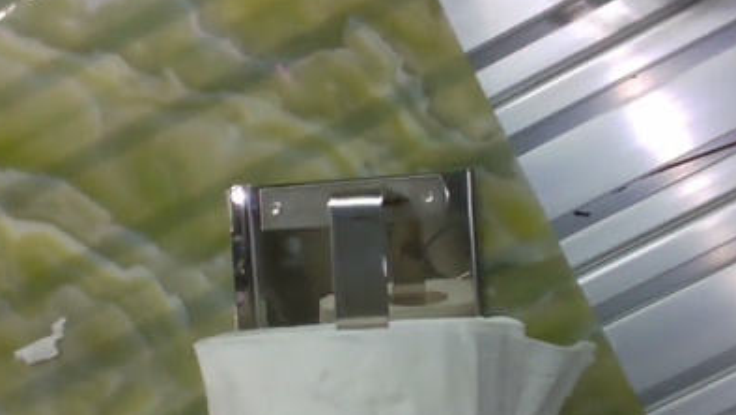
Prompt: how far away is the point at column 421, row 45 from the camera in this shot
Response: 0.360 m

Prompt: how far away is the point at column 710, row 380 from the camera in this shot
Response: 0.346 m

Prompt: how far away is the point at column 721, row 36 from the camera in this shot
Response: 0.352 m

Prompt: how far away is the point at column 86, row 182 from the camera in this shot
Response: 0.370 m

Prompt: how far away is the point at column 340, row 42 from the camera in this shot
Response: 0.363 m

